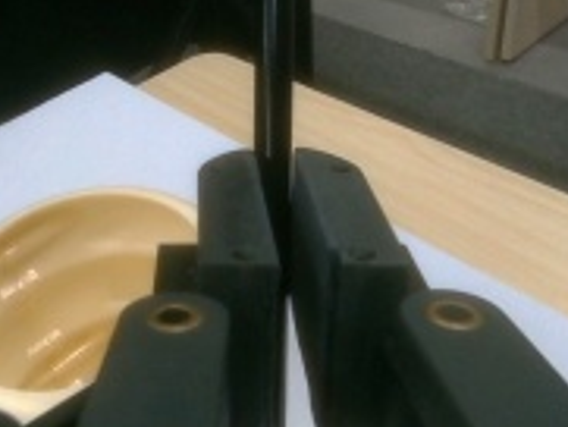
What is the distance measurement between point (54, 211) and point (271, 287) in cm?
17.2

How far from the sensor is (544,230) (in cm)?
38.3

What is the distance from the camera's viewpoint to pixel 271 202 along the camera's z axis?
9.8 cm

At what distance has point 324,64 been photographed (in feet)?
6.163

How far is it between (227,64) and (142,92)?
0.092 meters

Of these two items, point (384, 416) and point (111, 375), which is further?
point (384, 416)

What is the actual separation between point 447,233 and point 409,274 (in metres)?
0.315

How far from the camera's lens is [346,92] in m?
1.766

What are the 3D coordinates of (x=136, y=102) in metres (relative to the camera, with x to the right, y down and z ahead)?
(-0.104, -0.078, 0.465)

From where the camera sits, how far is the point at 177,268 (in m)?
0.086

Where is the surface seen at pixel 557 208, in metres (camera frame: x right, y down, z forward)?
(0.149, -0.004, 0.395)

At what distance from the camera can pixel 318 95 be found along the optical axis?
499 mm

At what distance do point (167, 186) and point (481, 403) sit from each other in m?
0.348

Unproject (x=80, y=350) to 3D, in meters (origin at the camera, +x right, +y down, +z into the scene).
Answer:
(-0.077, 0.051, 0.253)

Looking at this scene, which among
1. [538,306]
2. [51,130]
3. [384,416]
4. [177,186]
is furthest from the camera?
[51,130]

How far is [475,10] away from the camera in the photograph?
201.4cm

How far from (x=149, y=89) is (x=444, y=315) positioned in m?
0.469

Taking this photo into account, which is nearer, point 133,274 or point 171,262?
point 171,262

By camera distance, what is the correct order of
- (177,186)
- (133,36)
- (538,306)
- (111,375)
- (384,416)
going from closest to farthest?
(111,375) < (384,416) < (538,306) < (177,186) < (133,36)

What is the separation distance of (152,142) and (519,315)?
0.775 feet

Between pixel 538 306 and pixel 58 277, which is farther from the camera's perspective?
pixel 538 306

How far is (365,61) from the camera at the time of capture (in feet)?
6.165

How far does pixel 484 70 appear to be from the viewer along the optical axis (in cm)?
179.9
